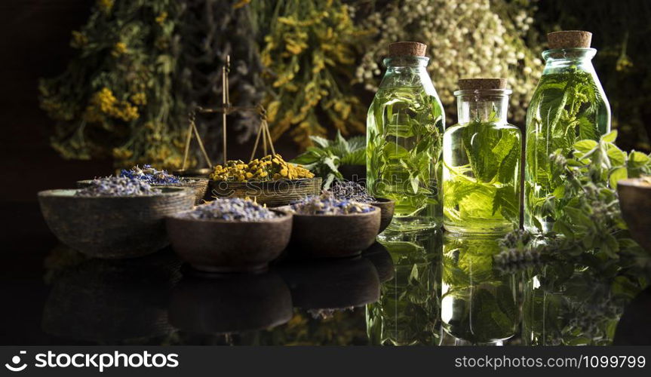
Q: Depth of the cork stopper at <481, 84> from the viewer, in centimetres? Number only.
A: 88.2
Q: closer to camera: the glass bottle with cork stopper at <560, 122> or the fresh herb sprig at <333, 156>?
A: glass bottle with cork stopper
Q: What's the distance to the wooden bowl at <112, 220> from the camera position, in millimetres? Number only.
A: 739
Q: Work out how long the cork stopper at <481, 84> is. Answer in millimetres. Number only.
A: 48
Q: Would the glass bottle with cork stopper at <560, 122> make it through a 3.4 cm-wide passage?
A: no
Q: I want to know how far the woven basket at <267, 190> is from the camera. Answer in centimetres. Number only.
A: 87.5
